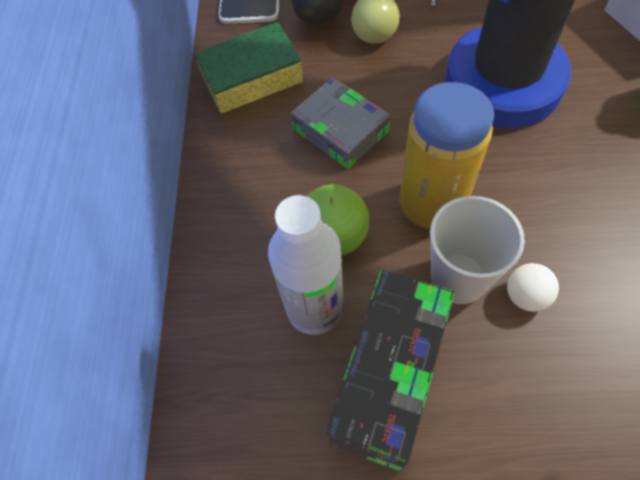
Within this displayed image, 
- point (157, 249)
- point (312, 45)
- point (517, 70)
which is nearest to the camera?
point (157, 249)

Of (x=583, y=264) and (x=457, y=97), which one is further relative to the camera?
(x=583, y=264)

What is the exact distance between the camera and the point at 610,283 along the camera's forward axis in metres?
0.51

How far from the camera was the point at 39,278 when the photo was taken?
0.32 metres

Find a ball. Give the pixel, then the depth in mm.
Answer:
(375, 20), 629 mm

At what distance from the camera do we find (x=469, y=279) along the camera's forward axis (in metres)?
0.44

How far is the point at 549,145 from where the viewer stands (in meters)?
0.59

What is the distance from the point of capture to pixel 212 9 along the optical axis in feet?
2.36

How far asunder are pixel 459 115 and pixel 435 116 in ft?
0.06

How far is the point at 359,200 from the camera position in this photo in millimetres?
510

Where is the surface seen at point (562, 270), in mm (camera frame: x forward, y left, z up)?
(522, -231, -29)

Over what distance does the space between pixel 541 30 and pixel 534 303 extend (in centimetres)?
25.6

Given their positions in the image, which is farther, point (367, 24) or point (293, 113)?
point (367, 24)

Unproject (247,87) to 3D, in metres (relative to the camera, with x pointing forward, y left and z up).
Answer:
(0.619, 0.082, 0.172)

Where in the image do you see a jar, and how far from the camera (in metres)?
(444, 149), 0.435 metres

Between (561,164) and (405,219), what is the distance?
179 millimetres

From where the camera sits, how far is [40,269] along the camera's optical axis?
316 millimetres

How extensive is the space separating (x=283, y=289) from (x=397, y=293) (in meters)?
0.09

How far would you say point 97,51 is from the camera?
408 mm
